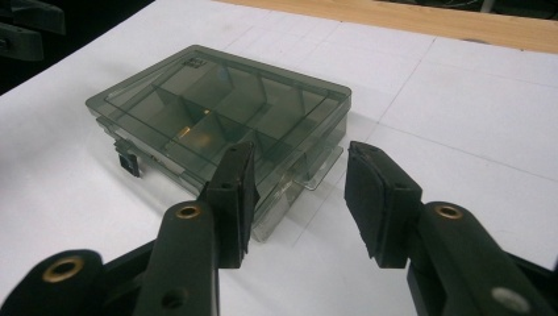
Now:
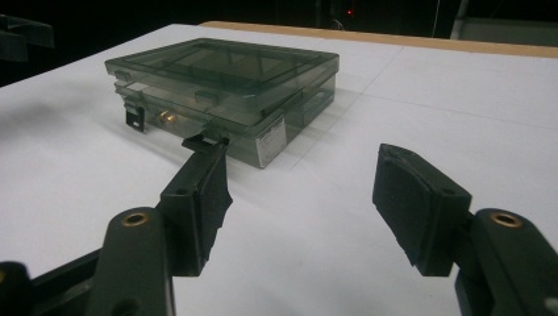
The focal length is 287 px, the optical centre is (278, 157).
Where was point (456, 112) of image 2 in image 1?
[491, 161]
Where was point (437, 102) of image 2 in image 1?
[470, 141]
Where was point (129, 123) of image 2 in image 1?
[124, 165]
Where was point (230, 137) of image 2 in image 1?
hidden
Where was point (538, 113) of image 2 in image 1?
out of view
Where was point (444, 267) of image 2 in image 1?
on the gripper
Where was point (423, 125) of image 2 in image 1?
[448, 182]
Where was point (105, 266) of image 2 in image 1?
on the gripper
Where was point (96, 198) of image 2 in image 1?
hidden
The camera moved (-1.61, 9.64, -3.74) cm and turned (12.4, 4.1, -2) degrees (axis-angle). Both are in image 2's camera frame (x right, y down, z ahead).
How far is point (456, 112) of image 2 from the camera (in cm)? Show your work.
Same point in image 1: (491, 161)
Lens distortion: small
With the camera's turn undone = (491, 161) rotated by (-12.4, -4.1, 2) degrees = (465, 230)
Parallax in y = 230 - 112 = 118 px
Pixels from centre = 230 - 157 = 73 px
Depth = (focal length * move down - pixels from centre * move ahead) / parallax = (287 * 9.64 - 73 * (-3.74)) / 118 = (2766.68 - (-273.02)) / 118 = 3039.7 / 118 = 25.8 cm
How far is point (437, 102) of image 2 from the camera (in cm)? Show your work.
Same point in image 1: (470, 141)
Lens distortion: small
With the camera's turn undone = (470, 141) rotated by (-12.4, -4.1, 2) degrees = (443, 209)
Parallax in y = 209 - 102 = 107 px
Pixels from centre = 209 - 157 = 52 px
Depth = (focal length * move down - pixels from centre * move ahead) / parallax = (287 * 9.64 - 52 * (-3.74)) / 107 = (2766.68 - (-194.48)) / 107 = 2961.16 / 107 = 27.7 cm
